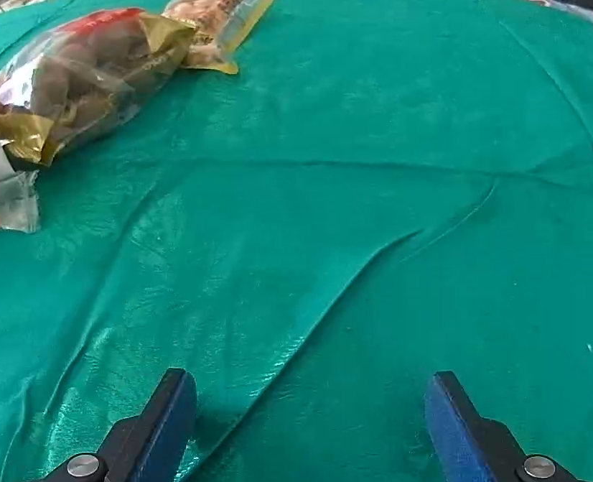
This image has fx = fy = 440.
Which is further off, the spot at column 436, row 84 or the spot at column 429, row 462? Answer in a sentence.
Given the spot at column 436, row 84 and the spot at column 429, row 462, the farther one from the lens is the spot at column 436, row 84.
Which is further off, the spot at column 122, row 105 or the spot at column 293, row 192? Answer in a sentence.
Given the spot at column 122, row 105 and the spot at column 293, row 192, the farther one from the lens is the spot at column 122, row 105.
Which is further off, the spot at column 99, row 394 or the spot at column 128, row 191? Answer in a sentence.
Given the spot at column 99, row 394 and the spot at column 128, row 191, the farther one from the lens is the spot at column 128, row 191.
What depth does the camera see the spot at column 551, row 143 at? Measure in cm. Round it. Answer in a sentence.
The spot at column 551, row 143 lies at roughly 22 centimetres from the camera.
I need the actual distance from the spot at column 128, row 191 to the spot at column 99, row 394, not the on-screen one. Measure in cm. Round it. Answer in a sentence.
distance from the spot at column 128, row 191 to the spot at column 99, row 394 is roughly 10 centimetres
